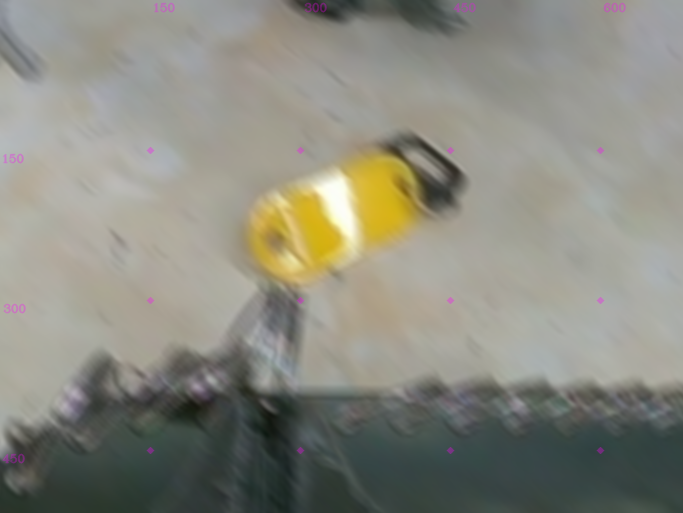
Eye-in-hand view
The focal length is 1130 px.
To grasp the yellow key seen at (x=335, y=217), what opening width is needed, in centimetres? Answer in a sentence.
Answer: The physical width of the yellow key seen at (x=335, y=217) comes out to 2 centimeters.
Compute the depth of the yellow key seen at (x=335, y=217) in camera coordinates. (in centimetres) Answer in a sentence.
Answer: From where the picture was taken, the yellow key seen at (x=335, y=217) is about 28 centimeters away.
